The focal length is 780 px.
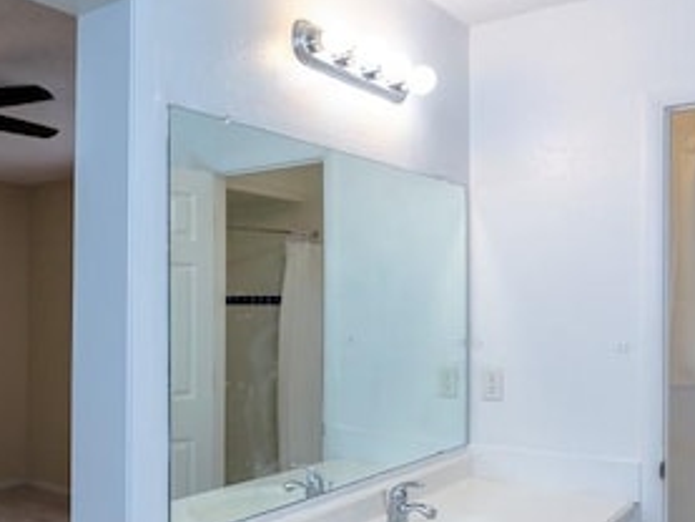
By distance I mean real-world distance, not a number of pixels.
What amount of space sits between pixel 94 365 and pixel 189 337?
0.84 ft

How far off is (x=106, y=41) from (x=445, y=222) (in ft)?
4.91

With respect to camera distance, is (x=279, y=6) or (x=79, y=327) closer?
(x=79, y=327)

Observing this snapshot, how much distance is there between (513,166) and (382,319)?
0.75 meters

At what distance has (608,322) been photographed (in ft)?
8.59

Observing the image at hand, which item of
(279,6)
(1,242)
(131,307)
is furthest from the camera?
(1,242)

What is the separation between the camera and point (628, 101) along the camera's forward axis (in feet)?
8.69

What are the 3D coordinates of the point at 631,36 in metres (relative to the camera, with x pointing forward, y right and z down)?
(2.66, 0.86, -0.69)

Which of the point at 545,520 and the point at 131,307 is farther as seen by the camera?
the point at 545,520

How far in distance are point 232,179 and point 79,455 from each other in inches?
28.4

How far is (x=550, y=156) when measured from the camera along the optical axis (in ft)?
9.07

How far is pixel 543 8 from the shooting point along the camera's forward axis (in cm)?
277

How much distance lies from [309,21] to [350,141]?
0.36m

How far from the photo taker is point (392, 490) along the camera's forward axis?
2112 mm

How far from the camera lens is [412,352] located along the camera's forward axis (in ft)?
8.52

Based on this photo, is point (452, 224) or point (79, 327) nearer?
point (79, 327)

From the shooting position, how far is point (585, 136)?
271 cm

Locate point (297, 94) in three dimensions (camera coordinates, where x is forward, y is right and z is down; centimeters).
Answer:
(201, -14, -42)

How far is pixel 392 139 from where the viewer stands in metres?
2.43

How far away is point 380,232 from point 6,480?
4398mm

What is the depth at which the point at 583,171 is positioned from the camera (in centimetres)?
270

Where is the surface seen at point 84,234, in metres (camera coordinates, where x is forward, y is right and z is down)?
(1.53, -0.54, -0.05)

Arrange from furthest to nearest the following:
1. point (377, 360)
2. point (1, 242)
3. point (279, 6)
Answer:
point (1, 242) > point (377, 360) > point (279, 6)
